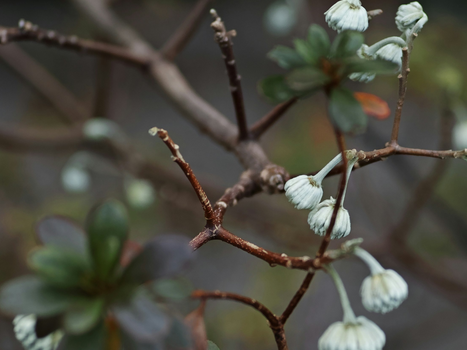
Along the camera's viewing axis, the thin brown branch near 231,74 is 42.4 cm out.
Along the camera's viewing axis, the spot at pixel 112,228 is 33.6 cm out.
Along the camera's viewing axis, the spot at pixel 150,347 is 32.8 cm out.
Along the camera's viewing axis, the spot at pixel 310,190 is 39.5 cm out.
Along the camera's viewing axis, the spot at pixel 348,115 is 33.1 cm out.
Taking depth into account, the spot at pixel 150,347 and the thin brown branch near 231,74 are 14.7 cm apart.
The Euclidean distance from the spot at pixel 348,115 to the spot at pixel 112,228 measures 9.5 cm.
